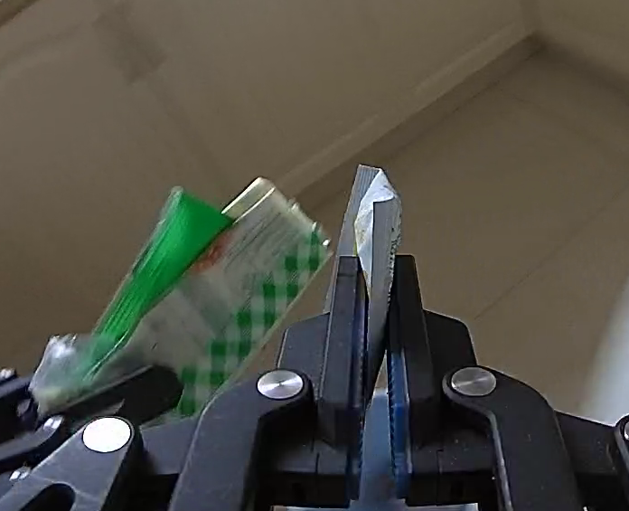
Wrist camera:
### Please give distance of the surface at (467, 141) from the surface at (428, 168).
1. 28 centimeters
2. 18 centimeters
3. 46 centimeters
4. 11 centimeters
4

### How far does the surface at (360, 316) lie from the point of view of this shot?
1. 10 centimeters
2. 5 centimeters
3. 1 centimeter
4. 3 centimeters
1

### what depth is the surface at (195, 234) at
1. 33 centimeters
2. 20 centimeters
2

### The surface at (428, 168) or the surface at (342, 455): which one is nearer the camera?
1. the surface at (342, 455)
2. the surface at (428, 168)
1

